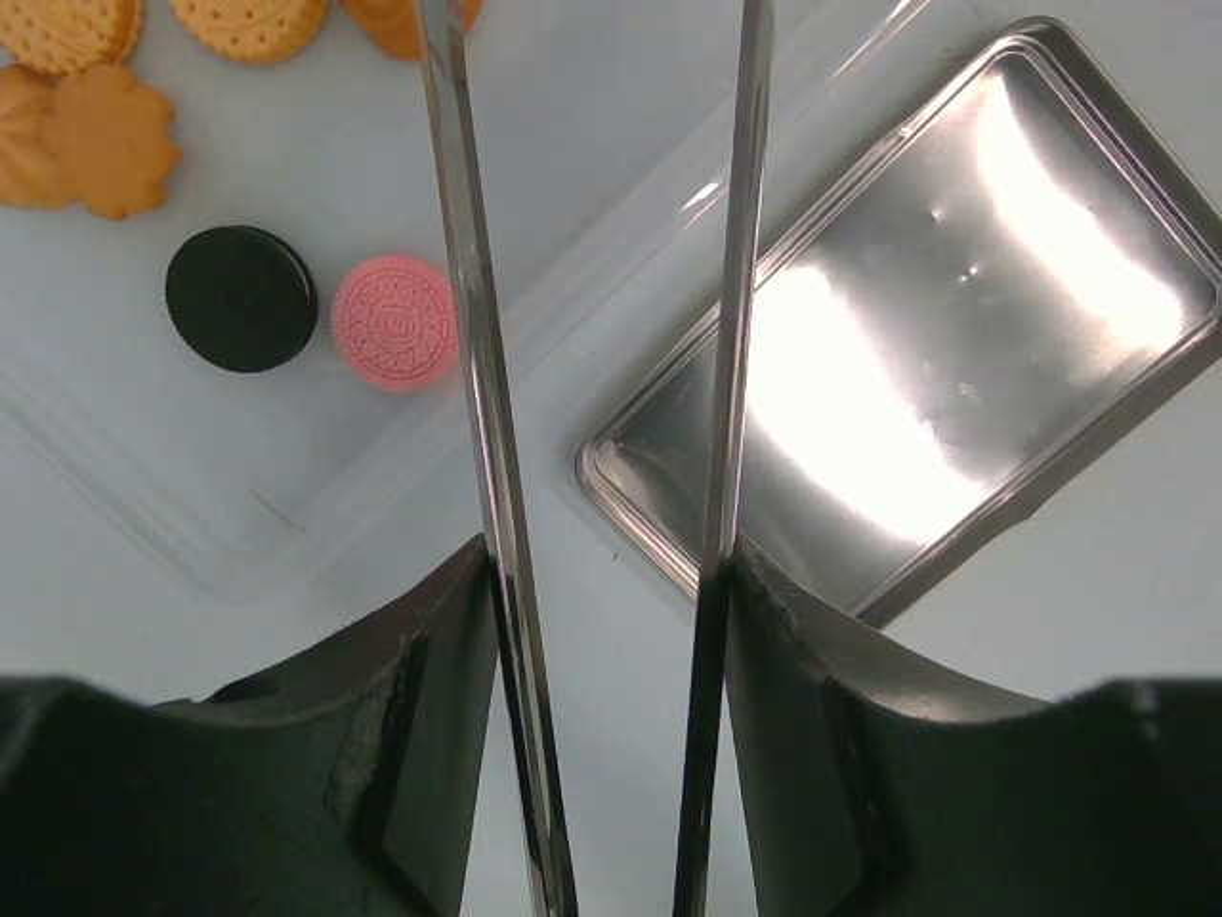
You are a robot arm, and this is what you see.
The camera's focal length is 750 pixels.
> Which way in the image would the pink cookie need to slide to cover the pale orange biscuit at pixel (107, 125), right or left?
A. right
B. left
B
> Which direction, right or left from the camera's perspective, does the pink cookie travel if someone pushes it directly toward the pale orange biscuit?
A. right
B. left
B
